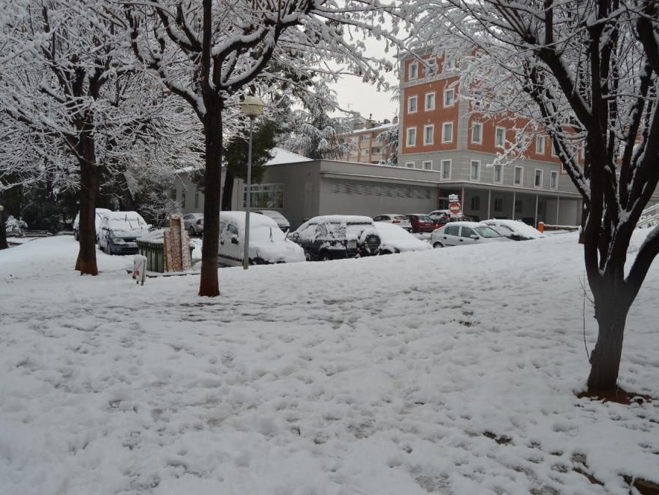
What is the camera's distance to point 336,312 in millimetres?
7843

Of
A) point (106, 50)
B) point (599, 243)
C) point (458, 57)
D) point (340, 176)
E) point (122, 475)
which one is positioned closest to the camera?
point (122, 475)

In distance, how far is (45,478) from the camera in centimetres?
333

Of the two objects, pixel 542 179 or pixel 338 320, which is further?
pixel 542 179

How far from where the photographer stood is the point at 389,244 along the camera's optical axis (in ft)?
58.9

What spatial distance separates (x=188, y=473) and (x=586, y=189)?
5739 millimetres

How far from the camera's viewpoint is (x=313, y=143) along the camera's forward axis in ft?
156

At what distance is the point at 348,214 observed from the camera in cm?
3480

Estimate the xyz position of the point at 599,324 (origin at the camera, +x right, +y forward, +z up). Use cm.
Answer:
(252, 474, -72)

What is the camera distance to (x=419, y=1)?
6231 millimetres

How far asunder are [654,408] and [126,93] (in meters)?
13.0

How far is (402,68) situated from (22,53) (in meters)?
7.90

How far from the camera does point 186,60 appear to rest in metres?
11.3

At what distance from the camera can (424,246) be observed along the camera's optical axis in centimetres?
1846

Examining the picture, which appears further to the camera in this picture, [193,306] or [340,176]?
[340,176]

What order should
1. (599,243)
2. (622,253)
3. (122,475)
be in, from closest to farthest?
(122,475)
(622,253)
(599,243)

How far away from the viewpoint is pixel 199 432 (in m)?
4.01

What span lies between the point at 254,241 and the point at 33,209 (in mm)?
31862

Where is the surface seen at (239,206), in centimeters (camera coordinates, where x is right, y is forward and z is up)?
(-682, 3858, 313)

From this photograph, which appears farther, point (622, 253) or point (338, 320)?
point (338, 320)

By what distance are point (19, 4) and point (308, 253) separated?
34.2ft

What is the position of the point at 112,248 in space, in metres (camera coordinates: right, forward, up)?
(-9.16, 21.51, -0.05)

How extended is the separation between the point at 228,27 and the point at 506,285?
7.51 metres
